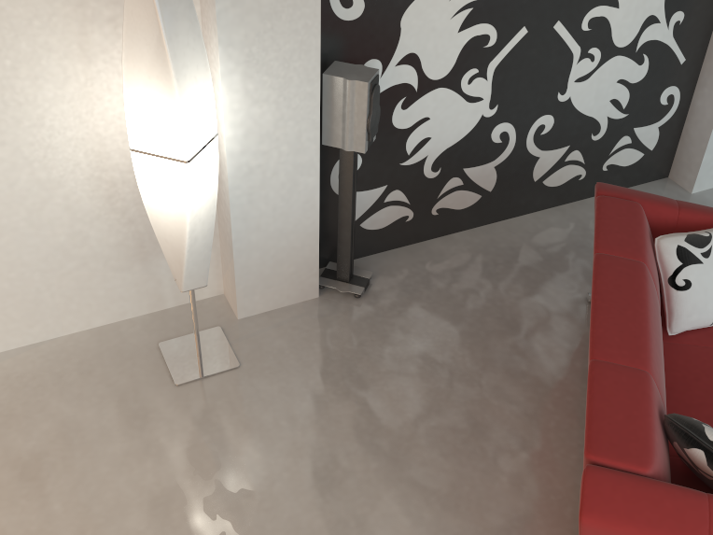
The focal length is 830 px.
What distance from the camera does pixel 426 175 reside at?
161 inches

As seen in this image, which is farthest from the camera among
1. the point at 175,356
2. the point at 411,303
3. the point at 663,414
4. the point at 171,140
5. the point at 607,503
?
the point at 411,303

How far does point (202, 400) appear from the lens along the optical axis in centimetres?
342

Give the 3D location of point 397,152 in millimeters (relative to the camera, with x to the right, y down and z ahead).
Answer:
(193, -545, 3917)

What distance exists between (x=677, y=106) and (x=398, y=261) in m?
1.88

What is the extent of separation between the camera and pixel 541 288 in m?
4.06

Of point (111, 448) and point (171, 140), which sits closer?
point (171, 140)

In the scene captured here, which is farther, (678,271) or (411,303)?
(411,303)

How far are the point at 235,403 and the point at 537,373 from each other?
1299 mm

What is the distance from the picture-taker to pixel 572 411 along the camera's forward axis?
3.42 meters

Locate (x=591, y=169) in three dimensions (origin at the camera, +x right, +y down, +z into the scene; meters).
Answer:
(1.32, -0.55, 4.60)

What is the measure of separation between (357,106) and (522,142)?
1.22 metres

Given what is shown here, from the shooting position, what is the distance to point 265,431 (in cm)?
330

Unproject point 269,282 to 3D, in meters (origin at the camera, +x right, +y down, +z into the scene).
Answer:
(-0.39, 0.07, 3.77)

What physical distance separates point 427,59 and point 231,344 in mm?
1537

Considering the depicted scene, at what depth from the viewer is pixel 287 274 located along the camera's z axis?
3790 mm

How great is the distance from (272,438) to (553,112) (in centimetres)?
220

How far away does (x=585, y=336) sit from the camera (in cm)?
379

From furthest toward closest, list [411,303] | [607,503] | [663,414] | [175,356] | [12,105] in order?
[411,303], [175,356], [12,105], [663,414], [607,503]

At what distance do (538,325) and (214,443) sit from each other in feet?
5.17

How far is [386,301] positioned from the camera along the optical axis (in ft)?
13.0

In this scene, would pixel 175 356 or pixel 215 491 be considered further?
pixel 175 356

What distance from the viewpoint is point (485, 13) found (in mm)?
3675
